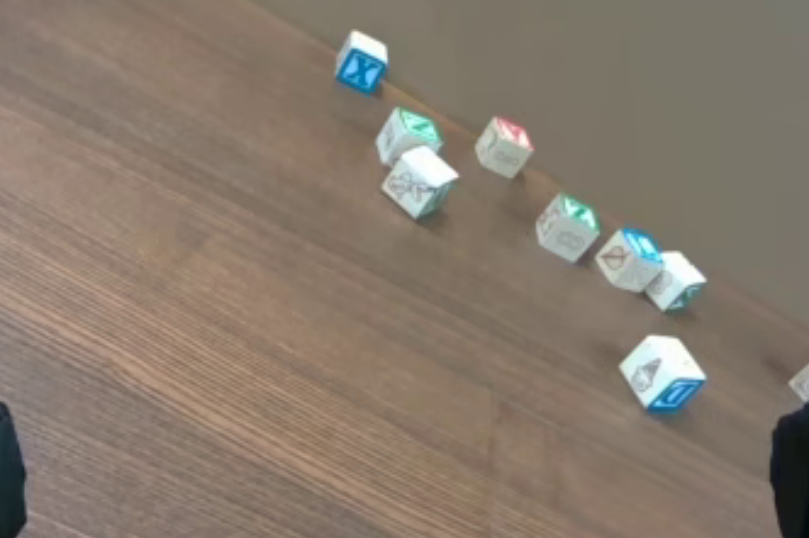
[request] If the picture were gradually cropped from its left side, which of the pale cube @ [417, 183] or the blue-faced cube @ [661, 368] would survive longer?
[reply] The blue-faced cube
[request] Suppose the circle-marked cube @ [629, 259] gets flicked horizontally so it leaves the picture as soon as possible. Does it go right or left?
[reply] Right
[request] In a photo editor, should I drag the pale cube @ [417, 183] right or left to bring it horizontally closer to the circle-marked cube @ [629, 259]?
[reply] Right
